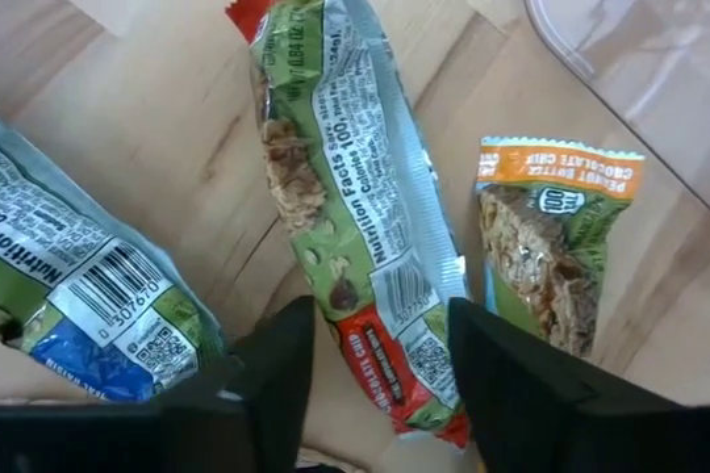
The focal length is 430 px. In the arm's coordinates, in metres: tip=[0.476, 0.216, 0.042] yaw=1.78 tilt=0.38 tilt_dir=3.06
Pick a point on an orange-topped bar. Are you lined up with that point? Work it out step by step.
Orange-topped bar: pixel (550, 243)
Going straight down, the gripper lands at: (382, 314)
Offset right in the image ≈ 0.045 m
Offset up in the image ≈ 0.018 m
Image right, in the arm's axes = (cos(yaw), sin(yaw)) = (cos(1.78), sin(1.78)) = (-0.208, 0.978)
Image up, in the arm's axes = (-sin(yaw), cos(yaw)) = (-0.978, -0.208)
Move = offset right · image right + offset up · image up = 0.045 · (-0.208, 0.978) + 0.018 · (-0.978, -0.208) = (-0.027, 0.040) m
New position = tip + move = (0.476, 0.216) + (-0.027, 0.040) = (0.449, 0.256) m
Length of the move = √((-0.027)² + 0.040²) = 0.048 m
Lined up (within 0.02 m)? 0.048 ≥ 0.02, so no
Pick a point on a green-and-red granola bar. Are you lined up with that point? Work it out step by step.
Green-and-red granola bar: pixel (359, 225)
Going straight down, the gripper lands at: (382, 314)
Offset right in the image ≈ -0.007 m
Offset up in the image ≈ 0.023 m
Image right, in the arm's axes = (cos(yaw), sin(yaw)) = (cos(1.78), sin(1.78)) = (-0.208, 0.978)
Image up, in the arm's axes = (-sin(yaw), cos(yaw)) = (-0.978, -0.208)
Move = offset right · image right + offset up · image up = -0.007 · (-0.208, 0.978) + 0.023 · (-0.978, -0.208) = (-0.021, -0.012) m
New position = tip + move = (0.476, 0.216) + (-0.021, -0.012) = (0.455, 0.204) m
Length of the move = √((-0.021)² + (-0.012)²) = 0.024 m
Lined up (within 0.02 m)? 0.024 ≥ 0.02, so no
